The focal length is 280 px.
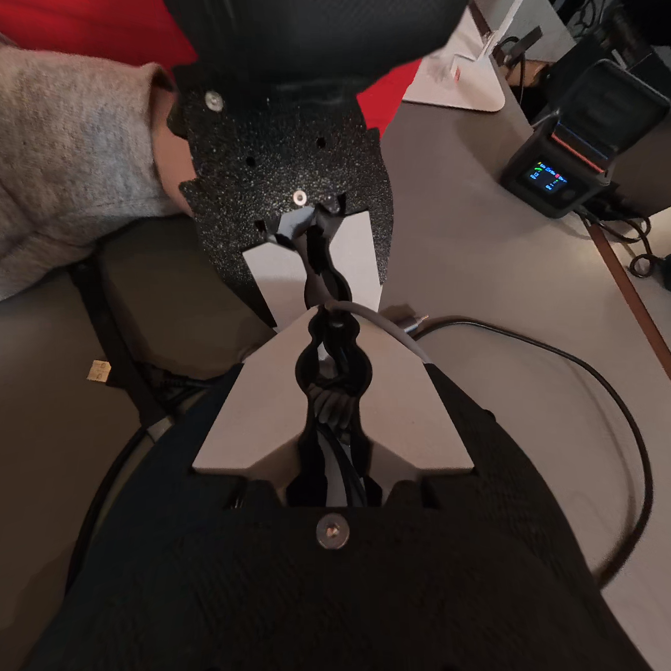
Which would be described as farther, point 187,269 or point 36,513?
point 187,269

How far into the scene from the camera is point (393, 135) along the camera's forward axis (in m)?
0.280

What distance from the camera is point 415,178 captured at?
26.9 centimetres

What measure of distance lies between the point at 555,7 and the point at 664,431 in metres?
2.511

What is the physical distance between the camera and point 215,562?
0.152 feet

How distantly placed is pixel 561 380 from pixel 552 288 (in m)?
0.087

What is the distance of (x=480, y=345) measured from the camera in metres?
0.227

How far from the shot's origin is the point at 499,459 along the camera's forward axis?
0.216 ft

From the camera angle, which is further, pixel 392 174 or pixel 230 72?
pixel 392 174

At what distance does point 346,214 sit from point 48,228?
16.1 centimetres

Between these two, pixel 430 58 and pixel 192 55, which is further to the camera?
pixel 430 58

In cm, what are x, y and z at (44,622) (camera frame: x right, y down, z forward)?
(-13.5, 13.3, 13.1)

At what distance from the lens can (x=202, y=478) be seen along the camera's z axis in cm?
6.3

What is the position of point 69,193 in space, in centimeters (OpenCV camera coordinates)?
(-13.8, -7.4, 14.6)

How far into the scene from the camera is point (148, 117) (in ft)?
0.449

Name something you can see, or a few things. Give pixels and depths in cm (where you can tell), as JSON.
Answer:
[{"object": "lit screen", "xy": [548, 178], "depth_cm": 26.2}, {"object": "grey sleeve", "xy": [72, 163], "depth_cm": 14.0}, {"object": "gold-faced USB plug", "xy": [99, 370], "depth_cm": 16.4}, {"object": "grey cable", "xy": [388, 323]}]

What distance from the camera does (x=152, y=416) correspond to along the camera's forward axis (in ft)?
0.508

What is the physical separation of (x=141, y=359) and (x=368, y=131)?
6.93 inches
